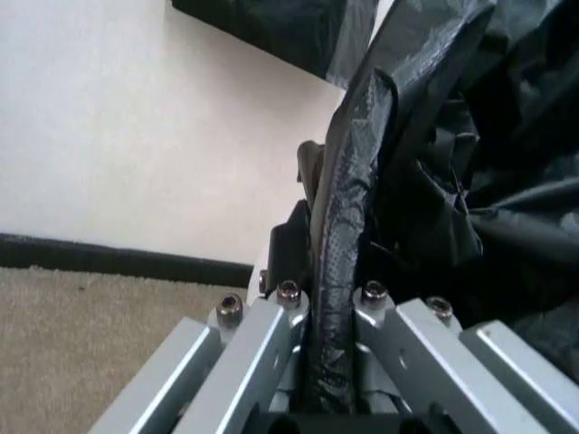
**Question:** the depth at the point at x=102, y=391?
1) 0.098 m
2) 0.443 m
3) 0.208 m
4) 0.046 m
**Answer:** 2

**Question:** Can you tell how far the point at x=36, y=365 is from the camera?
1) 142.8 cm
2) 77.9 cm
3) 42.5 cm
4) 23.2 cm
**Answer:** 3

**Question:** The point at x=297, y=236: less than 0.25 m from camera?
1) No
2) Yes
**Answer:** 2

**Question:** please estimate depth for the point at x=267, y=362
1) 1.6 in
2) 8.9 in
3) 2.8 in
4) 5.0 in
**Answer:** 3

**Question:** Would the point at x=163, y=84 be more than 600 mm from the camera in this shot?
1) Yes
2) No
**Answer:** 2

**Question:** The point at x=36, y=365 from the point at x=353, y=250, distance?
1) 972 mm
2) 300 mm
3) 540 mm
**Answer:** 3

